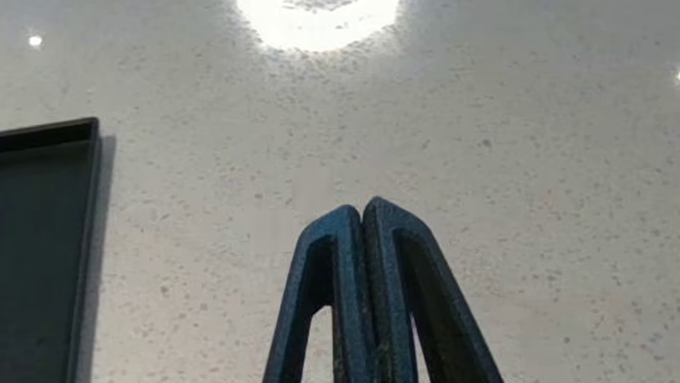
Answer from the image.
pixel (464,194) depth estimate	46.6 cm
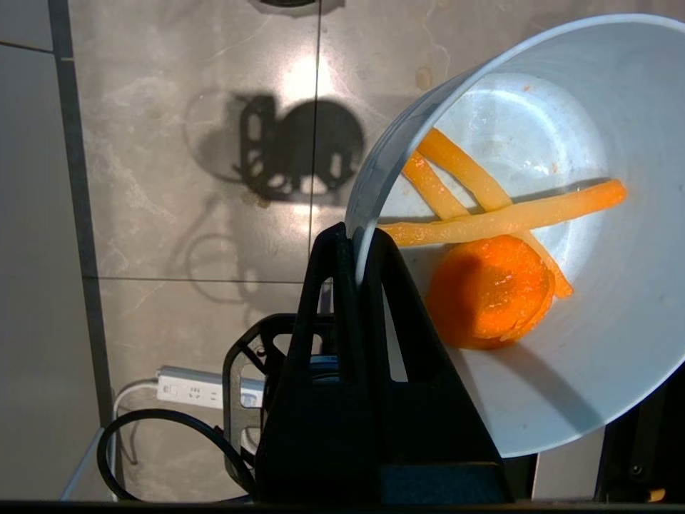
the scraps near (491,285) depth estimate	21.1 cm
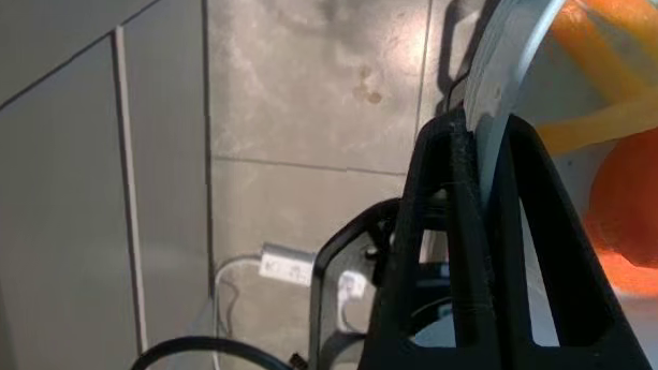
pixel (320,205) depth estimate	135.7 cm
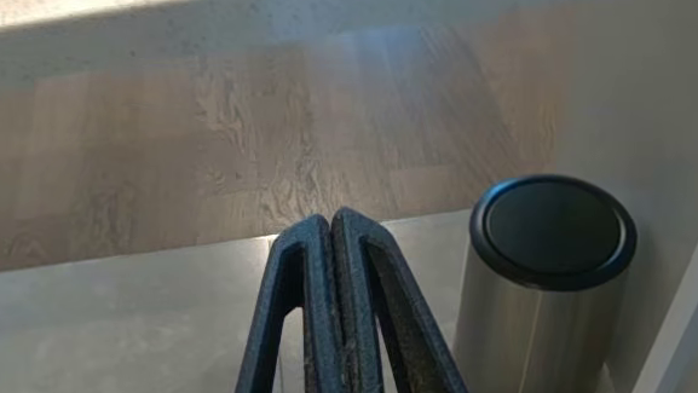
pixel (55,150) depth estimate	162.1 cm
